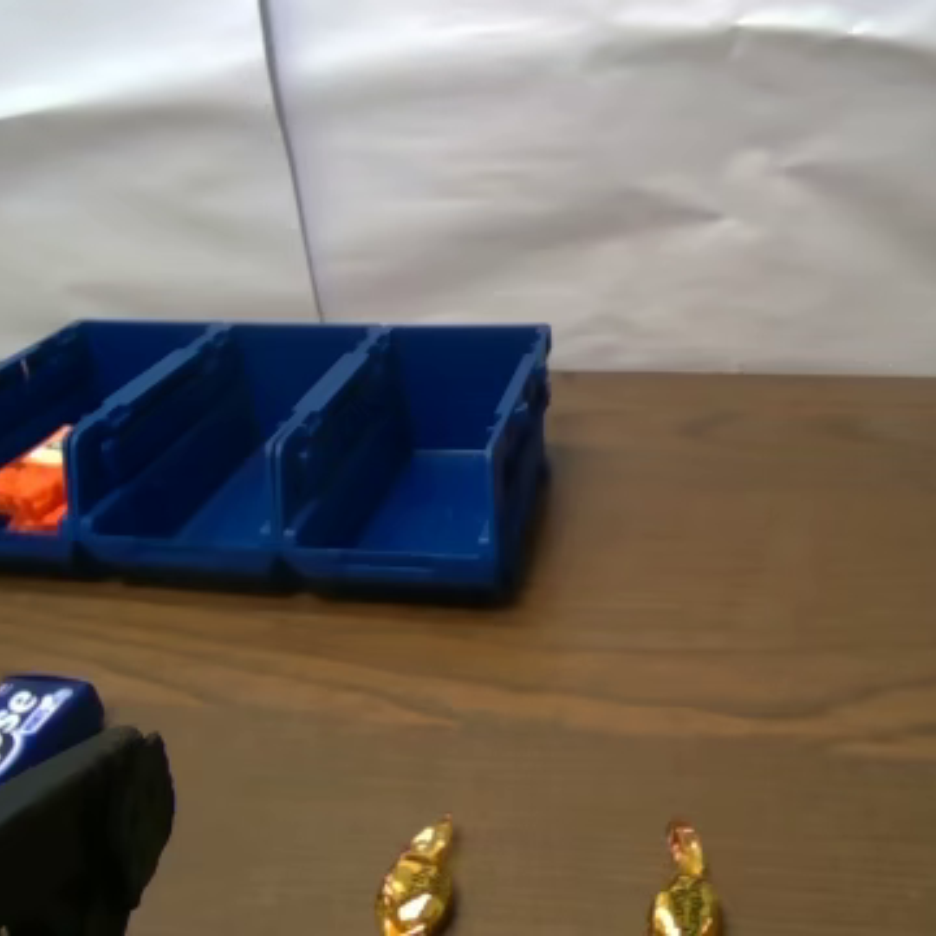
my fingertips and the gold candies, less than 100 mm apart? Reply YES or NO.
NO
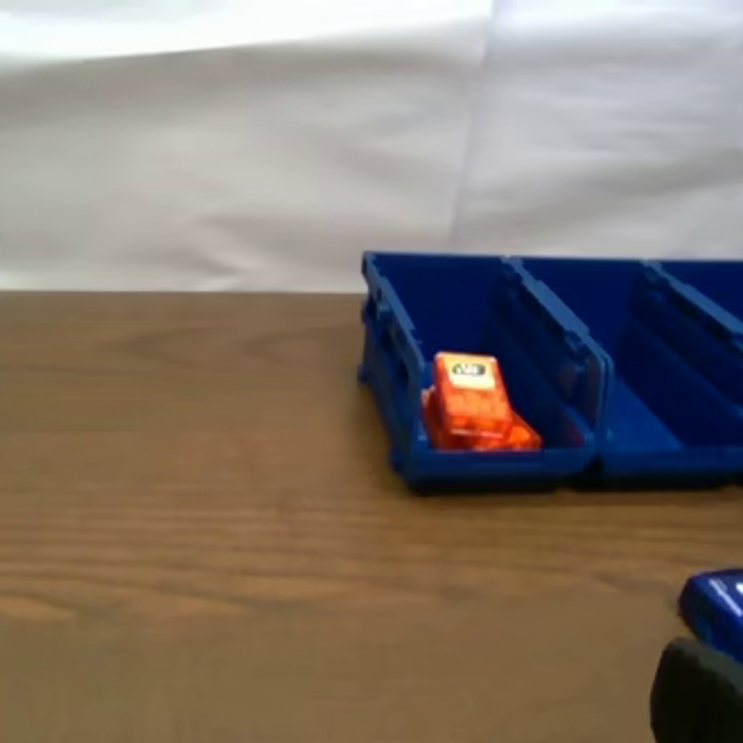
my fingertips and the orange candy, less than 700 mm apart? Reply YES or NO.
YES
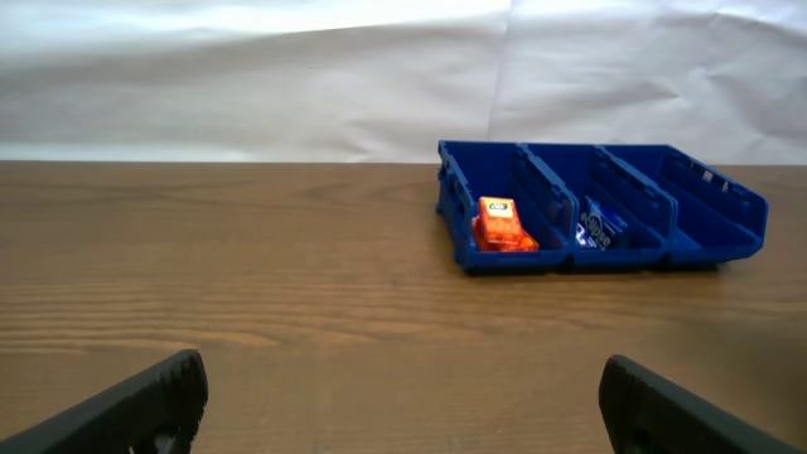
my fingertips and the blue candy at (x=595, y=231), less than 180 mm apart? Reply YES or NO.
NO
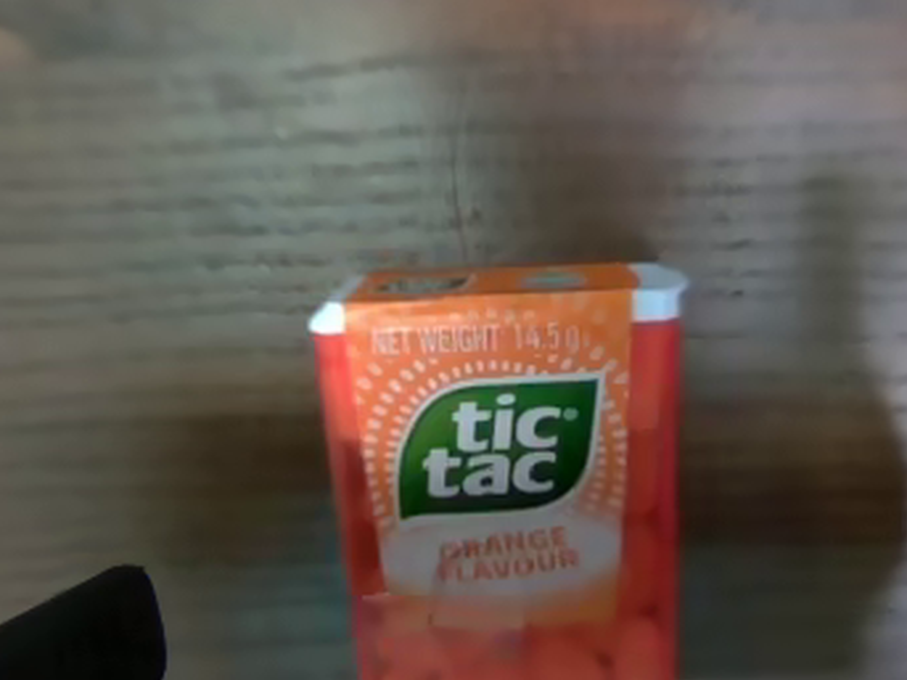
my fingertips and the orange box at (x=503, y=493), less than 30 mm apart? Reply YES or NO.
YES
